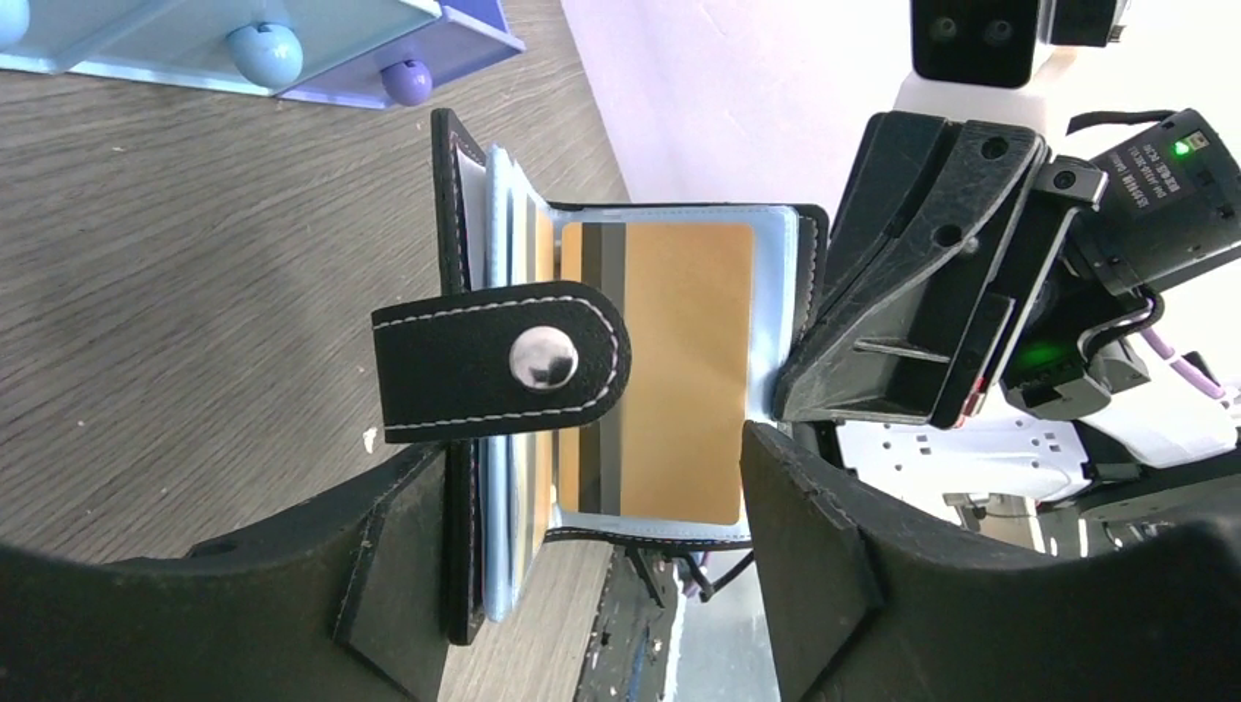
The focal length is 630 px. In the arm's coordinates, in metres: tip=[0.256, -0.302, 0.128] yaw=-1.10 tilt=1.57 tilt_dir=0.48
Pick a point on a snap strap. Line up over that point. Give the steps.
Snap strap: at (499, 364)
Going straight down, the gripper lands at: (253, 522)
Offset right in the picture: about -0.050 m (measured parallel to the ground, though from here the point appears right of the landing spot)
Offset up in the picture: about -0.019 m (measured parallel to the ground, though from here the point appears above the landing spot)
Picture right, in the arm's axes = (cos(yaw), sin(yaw)) = (cos(-1.10), sin(-1.10)) = (0.454, -0.891)
Picture up, in the arm's axes = (-sin(yaw), cos(yaw)) = (0.891, 0.454)
Move = offset right * picture right + offset up * picture up = -0.050 * (0.454, -0.891) + (-0.019) * (0.891, 0.454) = (-0.040, 0.036) m
Goal = tip + move = (0.256, -0.302) + (-0.040, 0.036) = (0.216, -0.266) m
Distance to move = sqrt((-0.040)^2 + 0.036^2) = 0.054 m
Lined up before moving (within 0.02 m)? 0.054 >= 0.02, so no
